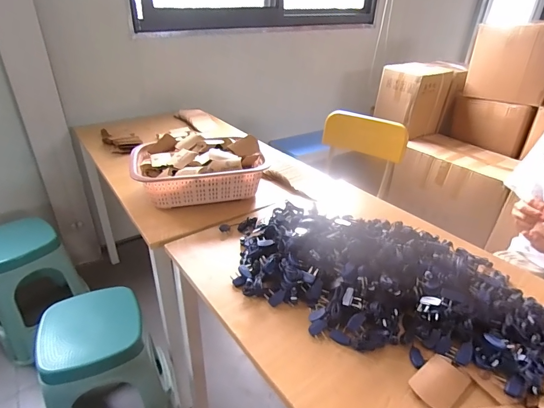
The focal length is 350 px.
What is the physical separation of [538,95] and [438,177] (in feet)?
2.06

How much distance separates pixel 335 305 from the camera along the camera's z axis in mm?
627

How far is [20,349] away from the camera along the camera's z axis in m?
1.49

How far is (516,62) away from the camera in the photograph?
2.00 metres

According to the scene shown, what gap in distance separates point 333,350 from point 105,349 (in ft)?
2.38

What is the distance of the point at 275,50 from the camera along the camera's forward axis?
2517 mm

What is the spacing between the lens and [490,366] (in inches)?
21.43

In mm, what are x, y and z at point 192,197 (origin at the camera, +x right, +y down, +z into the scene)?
(-228, -18, 976)

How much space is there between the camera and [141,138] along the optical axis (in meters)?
1.52

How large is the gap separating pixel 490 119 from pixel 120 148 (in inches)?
81.52

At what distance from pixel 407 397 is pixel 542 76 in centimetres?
207.1

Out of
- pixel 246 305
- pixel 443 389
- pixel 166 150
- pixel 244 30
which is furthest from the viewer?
pixel 244 30

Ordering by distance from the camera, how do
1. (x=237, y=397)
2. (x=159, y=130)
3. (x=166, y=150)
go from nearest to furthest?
(x=166, y=150) < (x=237, y=397) < (x=159, y=130)

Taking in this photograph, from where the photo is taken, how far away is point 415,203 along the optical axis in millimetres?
2229

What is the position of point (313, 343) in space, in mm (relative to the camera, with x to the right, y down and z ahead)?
(69, 240, 596)

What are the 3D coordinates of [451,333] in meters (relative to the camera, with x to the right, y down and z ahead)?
(0.293, 0.213, 0.585)

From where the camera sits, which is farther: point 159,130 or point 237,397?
point 159,130

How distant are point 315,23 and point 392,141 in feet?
4.57

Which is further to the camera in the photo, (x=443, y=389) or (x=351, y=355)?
(x=351, y=355)

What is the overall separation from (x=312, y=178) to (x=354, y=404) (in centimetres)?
73.5

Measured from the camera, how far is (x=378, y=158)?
64.58 inches

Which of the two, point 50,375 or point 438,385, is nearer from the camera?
point 438,385

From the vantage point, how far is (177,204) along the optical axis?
980mm
